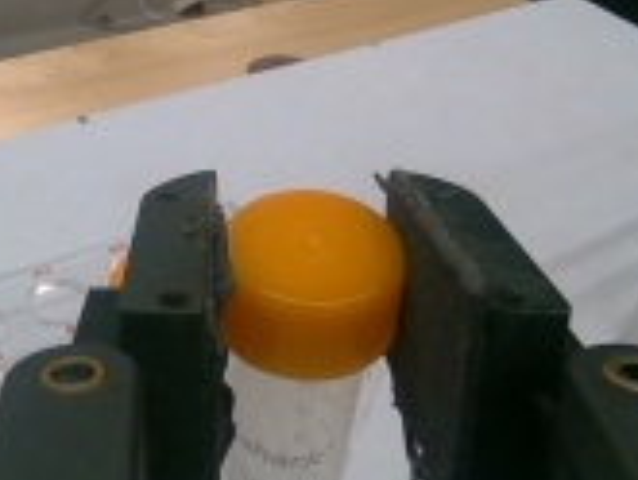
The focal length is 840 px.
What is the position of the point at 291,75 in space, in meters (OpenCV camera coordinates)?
(-0.017, -0.094, 0.481)

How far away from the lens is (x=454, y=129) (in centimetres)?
46.8

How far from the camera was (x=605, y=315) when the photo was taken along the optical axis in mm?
373

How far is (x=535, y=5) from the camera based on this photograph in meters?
0.613

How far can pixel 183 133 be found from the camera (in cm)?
41.8

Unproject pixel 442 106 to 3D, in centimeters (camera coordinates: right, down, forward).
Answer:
(6.8, -7.5, 48.3)

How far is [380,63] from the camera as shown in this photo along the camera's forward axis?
51.0 cm

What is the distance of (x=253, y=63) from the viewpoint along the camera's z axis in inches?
20.57

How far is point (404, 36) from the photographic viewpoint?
54.2cm

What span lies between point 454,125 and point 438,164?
0.136 ft

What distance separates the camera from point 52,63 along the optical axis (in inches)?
19.03

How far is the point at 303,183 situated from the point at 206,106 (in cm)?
7.6

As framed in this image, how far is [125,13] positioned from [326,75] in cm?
159.0
